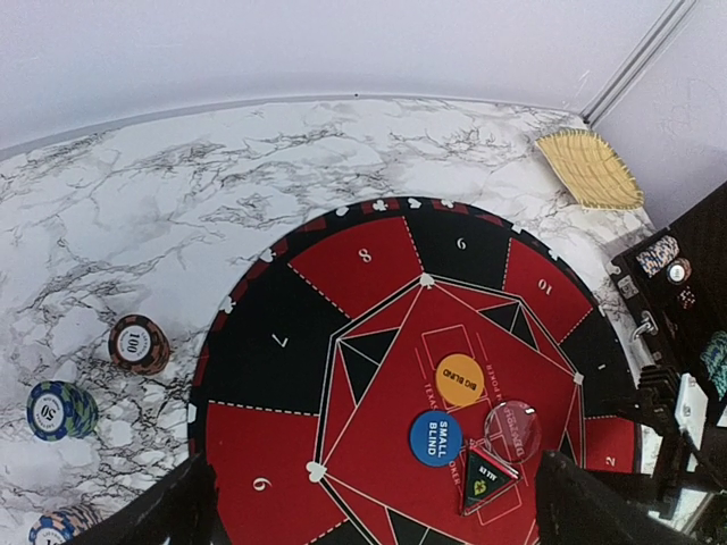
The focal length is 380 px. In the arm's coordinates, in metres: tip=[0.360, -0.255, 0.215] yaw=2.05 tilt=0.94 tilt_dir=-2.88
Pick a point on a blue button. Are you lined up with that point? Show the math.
Blue button: pixel (435, 436)
Spot straight below the gripper: (301, 467)
Offset right in the image ≈ 0.111 m
Offset up in the image ≈ 0.026 m
Image right, in the arm's axes = (cos(yaw), sin(yaw)) = (cos(2.05), sin(2.05)) = (-0.461, 0.887)
Image up, in the arm's axes = (-sin(yaw), cos(yaw)) = (-0.887, -0.461)
Move = offset right × image right + offset up × image up = 0.111 × (-0.461, 0.887) + 0.026 × (-0.887, -0.461) = (-0.074, 0.086) m
New position = tip + move = (0.360, -0.255) + (-0.074, 0.086) = (0.286, -0.169) m
Length of the move = √((-0.074)² + 0.086²) = 0.113 m
Lined up (within 0.02 m)? 0.113 ≥ 0.02, so no
